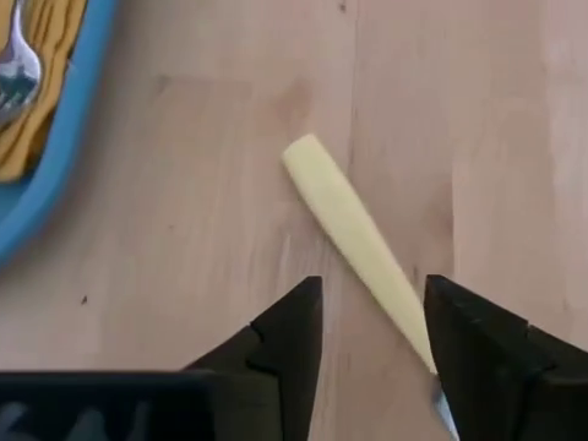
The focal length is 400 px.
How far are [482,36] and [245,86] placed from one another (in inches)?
4.87

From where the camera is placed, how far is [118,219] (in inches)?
6.88

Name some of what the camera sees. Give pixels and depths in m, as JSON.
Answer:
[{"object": "fork", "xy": [17, 74], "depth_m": 0.177}]

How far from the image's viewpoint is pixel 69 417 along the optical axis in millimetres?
37

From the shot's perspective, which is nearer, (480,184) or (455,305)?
(455,305)

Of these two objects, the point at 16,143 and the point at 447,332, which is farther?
the point at 16,143

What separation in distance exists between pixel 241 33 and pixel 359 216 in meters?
0.110

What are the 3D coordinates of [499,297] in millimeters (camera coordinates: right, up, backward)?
(87, -33, -159)

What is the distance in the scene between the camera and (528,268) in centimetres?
16.2

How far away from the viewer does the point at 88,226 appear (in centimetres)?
17.4

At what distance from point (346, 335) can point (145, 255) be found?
0.089m

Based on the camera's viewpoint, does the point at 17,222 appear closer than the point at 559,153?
Yes

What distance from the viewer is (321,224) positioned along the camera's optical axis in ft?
0.554

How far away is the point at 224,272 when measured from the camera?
167mm

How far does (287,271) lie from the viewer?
166 millimetres

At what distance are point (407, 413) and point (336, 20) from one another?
0.186 m

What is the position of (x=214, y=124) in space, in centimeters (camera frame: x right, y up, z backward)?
(-3.6, 4.4, -18.6)

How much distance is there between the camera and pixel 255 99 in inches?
7.42
